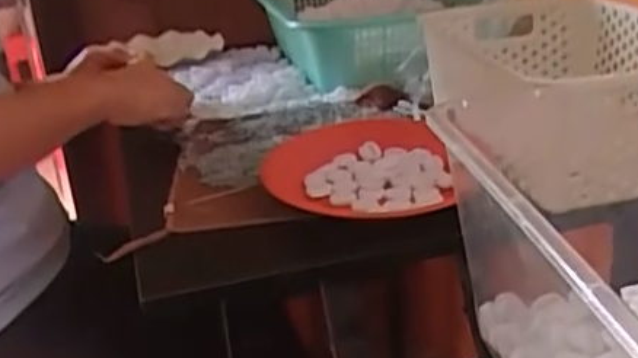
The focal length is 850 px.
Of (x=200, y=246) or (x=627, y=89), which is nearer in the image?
(x=627, y=89)

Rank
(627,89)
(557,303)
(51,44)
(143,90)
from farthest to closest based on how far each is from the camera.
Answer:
(51,44) → (143,90) → (627,89) → (557,303)

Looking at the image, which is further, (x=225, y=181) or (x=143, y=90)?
(x=143, y=90)

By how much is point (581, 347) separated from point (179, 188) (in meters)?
0.409

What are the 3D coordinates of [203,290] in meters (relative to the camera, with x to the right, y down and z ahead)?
(-0.081, 0.078, 0.598)

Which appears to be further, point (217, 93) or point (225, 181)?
point (217, 93)

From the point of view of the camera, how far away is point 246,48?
1169 mm

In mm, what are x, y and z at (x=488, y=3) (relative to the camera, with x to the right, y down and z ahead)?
(184, -190, 910)

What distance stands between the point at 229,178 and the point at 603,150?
0.322 meters

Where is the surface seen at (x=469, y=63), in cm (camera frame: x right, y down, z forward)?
(16.3, -12.5, 90.6)

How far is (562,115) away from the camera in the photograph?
0.600 meters

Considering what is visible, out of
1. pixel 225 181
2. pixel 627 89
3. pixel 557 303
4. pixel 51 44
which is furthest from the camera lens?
pixel 51 44

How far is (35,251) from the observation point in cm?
90.4

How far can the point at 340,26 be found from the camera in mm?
917

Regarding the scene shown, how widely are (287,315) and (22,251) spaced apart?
69.0cm

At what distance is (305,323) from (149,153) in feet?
2.514

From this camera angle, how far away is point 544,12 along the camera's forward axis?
932 mm

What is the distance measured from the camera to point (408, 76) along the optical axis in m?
0.882

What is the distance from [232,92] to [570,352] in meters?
0.635

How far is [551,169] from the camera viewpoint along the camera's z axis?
0.664m

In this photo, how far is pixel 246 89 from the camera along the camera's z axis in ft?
3.358

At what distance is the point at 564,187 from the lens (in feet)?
2.236

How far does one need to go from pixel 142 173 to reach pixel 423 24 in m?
0.327
